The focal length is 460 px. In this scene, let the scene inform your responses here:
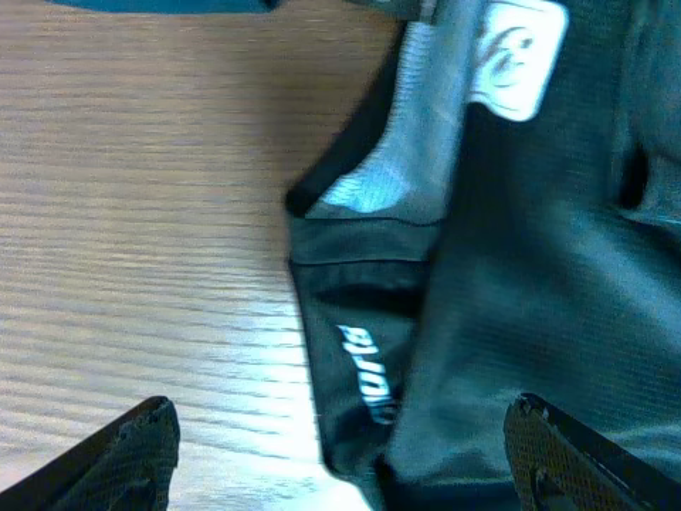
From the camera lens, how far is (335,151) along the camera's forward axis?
6.27 inches

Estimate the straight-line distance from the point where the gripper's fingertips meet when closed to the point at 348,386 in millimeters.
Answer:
73

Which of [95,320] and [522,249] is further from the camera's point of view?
[95,320]

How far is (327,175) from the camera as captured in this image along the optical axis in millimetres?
158

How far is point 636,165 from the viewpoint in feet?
0.495

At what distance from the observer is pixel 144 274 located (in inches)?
6.83

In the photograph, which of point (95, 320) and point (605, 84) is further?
point (95, 320)

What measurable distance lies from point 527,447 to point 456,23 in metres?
0.124

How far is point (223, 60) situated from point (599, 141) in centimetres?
13.0

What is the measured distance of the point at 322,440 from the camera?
17.3 centimetres

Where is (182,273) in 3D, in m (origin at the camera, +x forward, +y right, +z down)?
(0.172, -0.059, 0.007)

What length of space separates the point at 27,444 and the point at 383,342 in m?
0.154

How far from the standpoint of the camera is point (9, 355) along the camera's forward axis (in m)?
0.183

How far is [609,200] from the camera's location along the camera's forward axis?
150mm

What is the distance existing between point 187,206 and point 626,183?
15.1 cm

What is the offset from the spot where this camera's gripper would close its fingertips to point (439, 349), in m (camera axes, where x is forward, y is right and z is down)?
(0.064, 0.034, -0.001)

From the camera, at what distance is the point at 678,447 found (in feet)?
0.510

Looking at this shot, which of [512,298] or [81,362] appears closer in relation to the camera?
[512,298]

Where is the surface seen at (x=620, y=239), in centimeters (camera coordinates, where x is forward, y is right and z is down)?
(15.0, 9.2, -0.5)

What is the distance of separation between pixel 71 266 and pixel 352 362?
11.3 centimetres

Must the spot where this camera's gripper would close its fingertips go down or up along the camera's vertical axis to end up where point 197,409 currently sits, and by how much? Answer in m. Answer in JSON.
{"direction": "down", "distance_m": 0.026}

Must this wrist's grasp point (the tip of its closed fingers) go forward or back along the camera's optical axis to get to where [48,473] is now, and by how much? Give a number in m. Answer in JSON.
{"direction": "back", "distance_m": 0.033}

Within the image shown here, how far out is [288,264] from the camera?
0.550 ft

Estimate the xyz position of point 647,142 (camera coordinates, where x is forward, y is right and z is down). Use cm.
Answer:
(15.0, 10.1, -3.7)

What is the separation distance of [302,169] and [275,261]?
35mm
